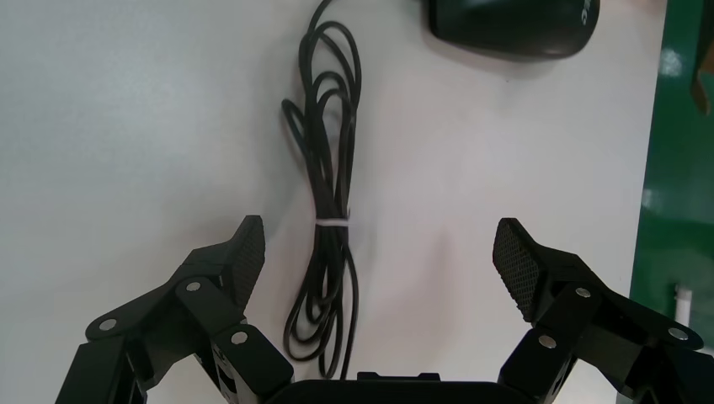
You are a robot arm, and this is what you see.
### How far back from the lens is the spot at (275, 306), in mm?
185 millimeters

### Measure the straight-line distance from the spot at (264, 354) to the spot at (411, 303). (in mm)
143 millimeters

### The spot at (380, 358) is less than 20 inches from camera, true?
yes

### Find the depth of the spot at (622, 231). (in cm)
26.1 centimeters

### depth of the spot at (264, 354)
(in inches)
3.0 inches

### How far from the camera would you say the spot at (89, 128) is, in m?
0.158 meters

